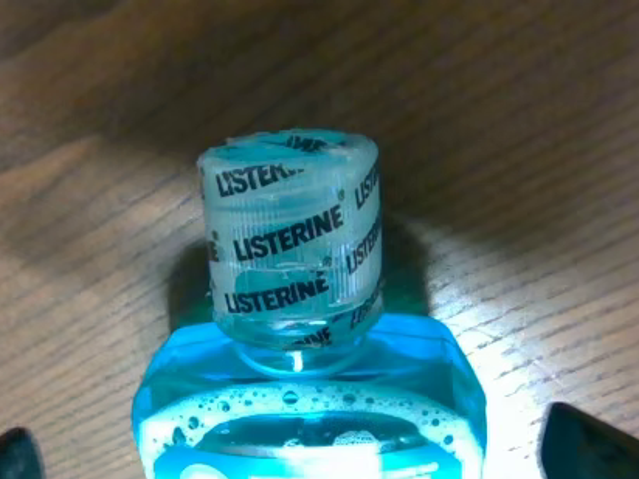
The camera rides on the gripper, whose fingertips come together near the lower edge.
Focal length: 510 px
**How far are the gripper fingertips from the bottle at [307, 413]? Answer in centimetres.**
Something like 1.3 centimetres.

